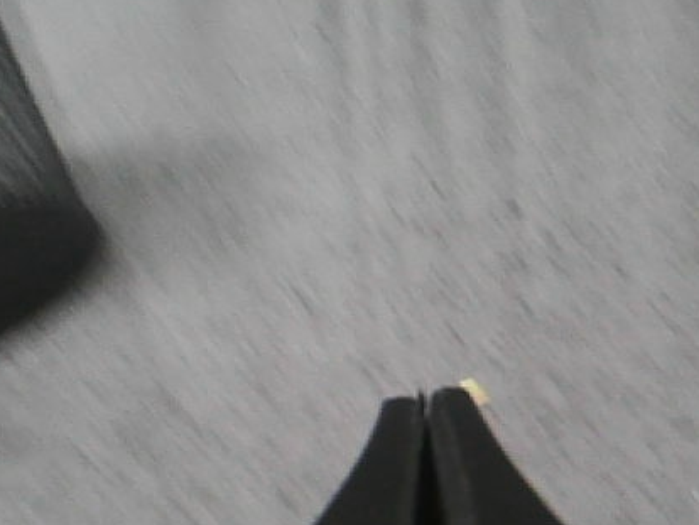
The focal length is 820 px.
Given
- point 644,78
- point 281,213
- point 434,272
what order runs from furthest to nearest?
point 644,78 > point 281,213 > point 434,272

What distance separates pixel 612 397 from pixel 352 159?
14.0 cm

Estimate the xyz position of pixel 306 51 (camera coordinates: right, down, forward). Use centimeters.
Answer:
(-1.9, -9.6, 37.7)

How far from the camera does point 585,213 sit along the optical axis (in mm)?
239

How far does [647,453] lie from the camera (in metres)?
0.17

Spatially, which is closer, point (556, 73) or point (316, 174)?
point (316, 174)

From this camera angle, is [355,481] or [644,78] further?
[644,78]

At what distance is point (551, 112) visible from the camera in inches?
11.50

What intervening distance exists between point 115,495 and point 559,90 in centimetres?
20.7

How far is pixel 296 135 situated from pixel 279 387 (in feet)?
0.43

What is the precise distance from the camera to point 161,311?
0.24 metres

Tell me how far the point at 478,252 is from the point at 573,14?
0.18 meters

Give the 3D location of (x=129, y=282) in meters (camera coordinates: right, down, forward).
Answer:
(-0.065, 0.006, 0.257)

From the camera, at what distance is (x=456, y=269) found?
0.755 feet

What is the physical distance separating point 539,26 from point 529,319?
7.56 inches

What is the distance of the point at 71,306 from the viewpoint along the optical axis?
0.25 metres

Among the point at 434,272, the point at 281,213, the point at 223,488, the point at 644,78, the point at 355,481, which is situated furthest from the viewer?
the point at 644,78

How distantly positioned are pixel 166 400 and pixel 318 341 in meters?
0.04

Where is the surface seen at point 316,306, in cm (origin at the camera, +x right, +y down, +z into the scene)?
(-0.9, 1.2, 23.0)

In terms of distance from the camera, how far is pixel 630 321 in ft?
0.66

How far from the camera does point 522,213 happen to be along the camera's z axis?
24.5 cm

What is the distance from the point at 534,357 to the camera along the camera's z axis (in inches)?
7.78

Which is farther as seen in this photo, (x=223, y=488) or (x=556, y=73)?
(x=556, y=73)
